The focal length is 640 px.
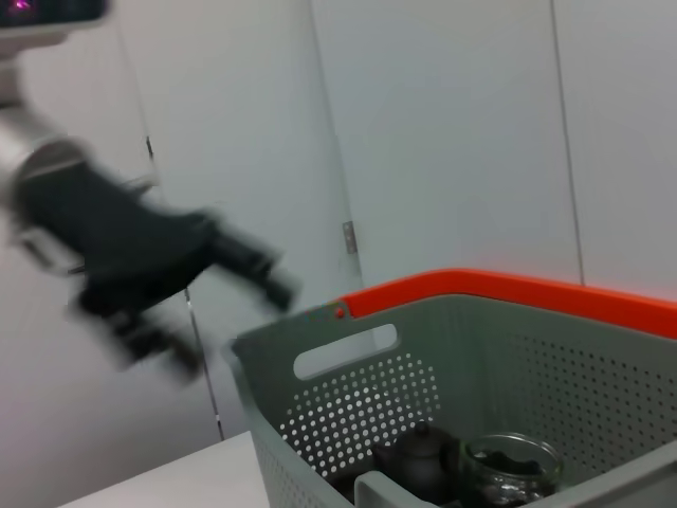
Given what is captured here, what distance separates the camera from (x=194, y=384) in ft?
2.810

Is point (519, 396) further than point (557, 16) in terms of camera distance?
Yes

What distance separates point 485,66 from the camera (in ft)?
1.799

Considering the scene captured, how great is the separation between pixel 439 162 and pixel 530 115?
13.7cm

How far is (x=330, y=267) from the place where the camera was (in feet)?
2.909

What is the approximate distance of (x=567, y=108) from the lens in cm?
48.2

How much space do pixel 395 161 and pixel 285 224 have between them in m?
0.205

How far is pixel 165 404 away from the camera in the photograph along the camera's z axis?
84.7 centimetres

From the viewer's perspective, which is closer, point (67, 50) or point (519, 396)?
point (519, 396)

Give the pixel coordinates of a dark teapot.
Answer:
[418, 454]

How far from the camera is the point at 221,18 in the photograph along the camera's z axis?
2.556ft

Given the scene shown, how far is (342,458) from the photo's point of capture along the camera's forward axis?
1.986 feet

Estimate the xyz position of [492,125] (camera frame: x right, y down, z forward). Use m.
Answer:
(0.128, -0.115, 0.559)

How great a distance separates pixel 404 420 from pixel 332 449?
0.251 ft

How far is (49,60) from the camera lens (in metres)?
0.724

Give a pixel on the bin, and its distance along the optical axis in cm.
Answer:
(316, 446), 59.3 cm

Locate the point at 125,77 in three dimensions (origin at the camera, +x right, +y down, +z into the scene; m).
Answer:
(-0.256, -0.211, 0.754)

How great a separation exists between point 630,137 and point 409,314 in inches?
9.92

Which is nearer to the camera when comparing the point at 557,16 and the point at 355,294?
the point at 557,16
